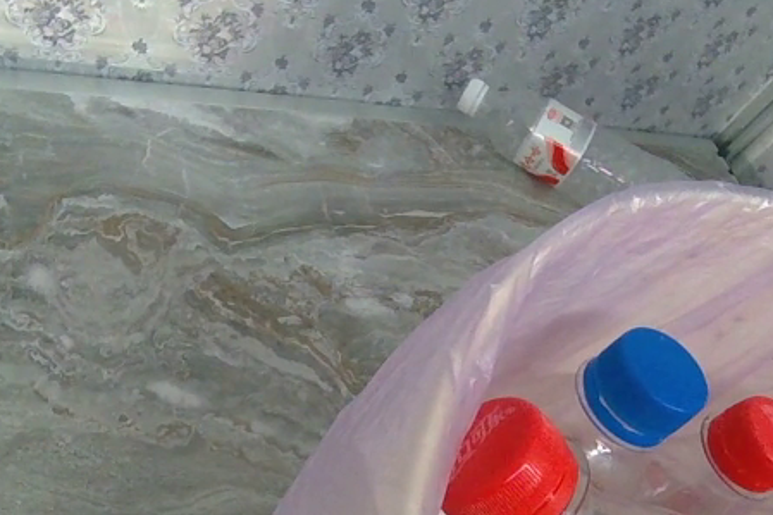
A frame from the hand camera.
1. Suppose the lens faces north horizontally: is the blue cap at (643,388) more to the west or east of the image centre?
East.
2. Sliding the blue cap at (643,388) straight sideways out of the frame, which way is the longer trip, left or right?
Left.
